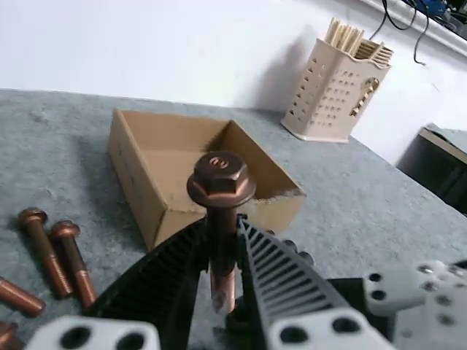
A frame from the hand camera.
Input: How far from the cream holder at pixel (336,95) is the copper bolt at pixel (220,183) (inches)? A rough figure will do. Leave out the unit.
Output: 21
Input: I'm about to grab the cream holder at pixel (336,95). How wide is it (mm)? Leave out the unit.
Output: 145
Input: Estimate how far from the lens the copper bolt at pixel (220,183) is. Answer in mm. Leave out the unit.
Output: 101
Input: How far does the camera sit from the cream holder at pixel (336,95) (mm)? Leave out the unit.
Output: 590
